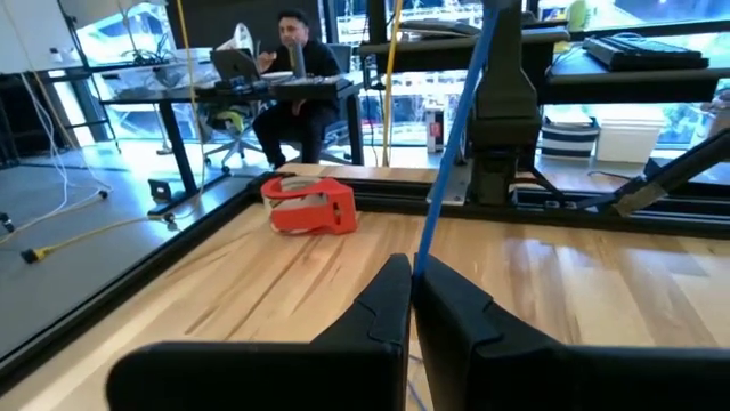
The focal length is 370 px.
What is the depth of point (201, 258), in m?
0.456
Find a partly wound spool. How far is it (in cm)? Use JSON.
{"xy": [308, 201], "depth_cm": 46.9}
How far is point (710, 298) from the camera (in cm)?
33.1
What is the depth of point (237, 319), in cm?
35.4
